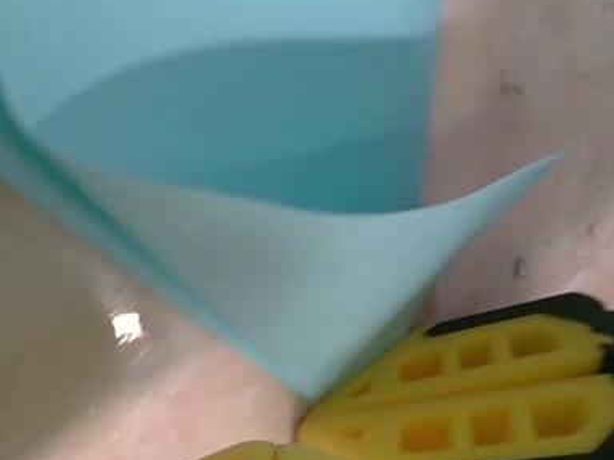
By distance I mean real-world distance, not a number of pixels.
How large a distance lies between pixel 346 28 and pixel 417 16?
21 mm

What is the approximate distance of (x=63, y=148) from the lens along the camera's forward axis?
8.6 centimetres

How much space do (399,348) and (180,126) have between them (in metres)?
0.076

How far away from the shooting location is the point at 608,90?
0.198m

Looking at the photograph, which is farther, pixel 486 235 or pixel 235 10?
pixel 486 235

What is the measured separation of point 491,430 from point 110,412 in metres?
0.066

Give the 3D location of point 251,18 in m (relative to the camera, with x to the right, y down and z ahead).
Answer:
(-0.009, -0.034, 0.103)

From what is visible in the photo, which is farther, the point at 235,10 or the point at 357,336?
the point at 357,336

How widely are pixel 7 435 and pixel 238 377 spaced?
43 mm

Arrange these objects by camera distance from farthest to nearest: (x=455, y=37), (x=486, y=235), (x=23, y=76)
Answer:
1. (x=486, y=235)
2. (x=455, y=37)
3. (x=23, y=76)

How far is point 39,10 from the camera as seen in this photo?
80mm

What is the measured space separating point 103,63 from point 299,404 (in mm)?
81

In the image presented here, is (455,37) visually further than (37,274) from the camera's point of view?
Yes

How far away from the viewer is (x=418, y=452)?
0.111 m

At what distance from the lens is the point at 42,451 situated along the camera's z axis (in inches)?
3.72

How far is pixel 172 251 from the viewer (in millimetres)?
103

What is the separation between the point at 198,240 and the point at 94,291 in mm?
19

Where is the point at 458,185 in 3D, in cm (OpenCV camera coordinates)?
(3.7, -1.1, 15.5)

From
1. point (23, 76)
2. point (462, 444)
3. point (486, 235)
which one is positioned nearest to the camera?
point (23, 76)

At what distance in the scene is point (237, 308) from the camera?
0.377 feet

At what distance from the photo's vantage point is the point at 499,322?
14.0 cm

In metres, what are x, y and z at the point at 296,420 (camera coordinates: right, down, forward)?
(-0.002, 0.041, 0.134)

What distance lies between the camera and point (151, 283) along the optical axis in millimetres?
101
